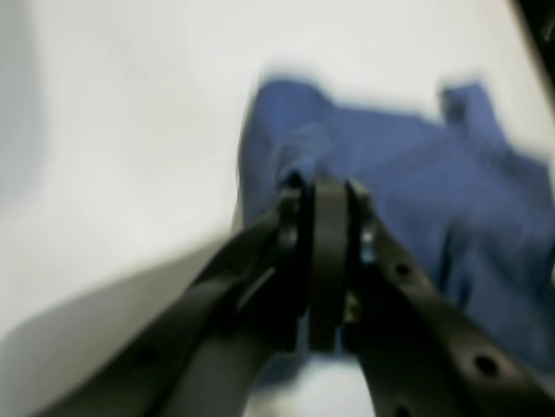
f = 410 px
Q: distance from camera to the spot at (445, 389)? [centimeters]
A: 6.0 cm
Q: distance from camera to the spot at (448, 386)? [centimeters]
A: 5.9 cm
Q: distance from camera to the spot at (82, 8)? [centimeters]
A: 28.6 cm
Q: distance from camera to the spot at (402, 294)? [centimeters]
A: 7.5 cm
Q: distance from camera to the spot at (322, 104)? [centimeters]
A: 34.2 cm
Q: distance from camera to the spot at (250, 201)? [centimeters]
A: 29.3 cm
